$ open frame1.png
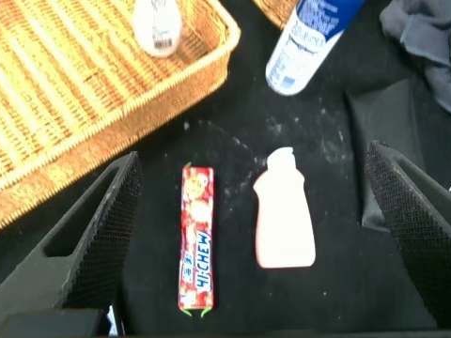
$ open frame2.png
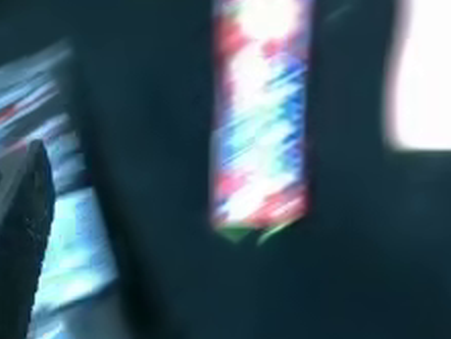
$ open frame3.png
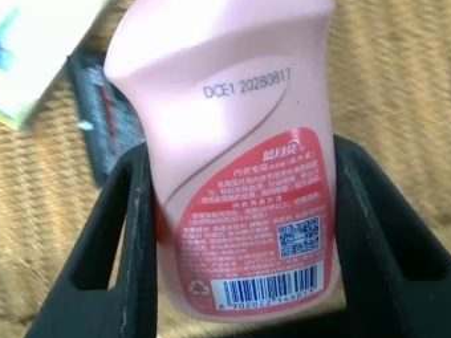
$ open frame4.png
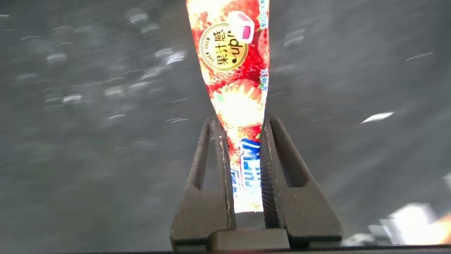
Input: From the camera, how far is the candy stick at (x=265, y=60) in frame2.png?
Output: Seen from the camera, the candy stick at (x=265, y=60) in frame2.png lies at a depth of 0.260 m.
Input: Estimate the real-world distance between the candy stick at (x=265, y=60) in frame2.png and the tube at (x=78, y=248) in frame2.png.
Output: Measured point to point, the candy stick at (x=265, y=60) in frame2.png and the tube at (x=78, y=248) in frame2.png are 0.102 m apart.
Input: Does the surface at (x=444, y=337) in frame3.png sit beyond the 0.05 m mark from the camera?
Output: Yes.
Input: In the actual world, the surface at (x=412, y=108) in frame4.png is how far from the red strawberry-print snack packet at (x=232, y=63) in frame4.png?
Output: The straight-line distance between the surface at (x=412, y=108) in frame4.png and the red strawberry-print snack packet at (x=232, y=63) in frame4.png is 0.297 m.
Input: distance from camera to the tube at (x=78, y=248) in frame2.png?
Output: By my estimate, the tube at (x=78, y=248) in frame2.png is 0.249 m from the camera.
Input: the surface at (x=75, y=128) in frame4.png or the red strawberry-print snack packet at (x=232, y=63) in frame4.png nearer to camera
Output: Of the surface at (x=75, y=128) in frame4.png and the red strawberry-print snack packet at (x=232, y=63) in frame4.png, the camera is closer to the red strawberry-print snack packet at (x=232, y=63) in frame4.png.
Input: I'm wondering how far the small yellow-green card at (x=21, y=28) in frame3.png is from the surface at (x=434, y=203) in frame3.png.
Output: The Euclidean distance from the surface at (x=434, y=203) in frame3.png to the small yellow-green card at (x=21, y=28) in frame3.png measures 0.260 m.
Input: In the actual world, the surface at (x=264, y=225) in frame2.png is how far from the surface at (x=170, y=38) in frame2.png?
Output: Measured in 3D, the distance from the surface at (x=264, y=225) in frame2.png to the surface at (x=170, y=38) in frame2.png is 0.087 m.
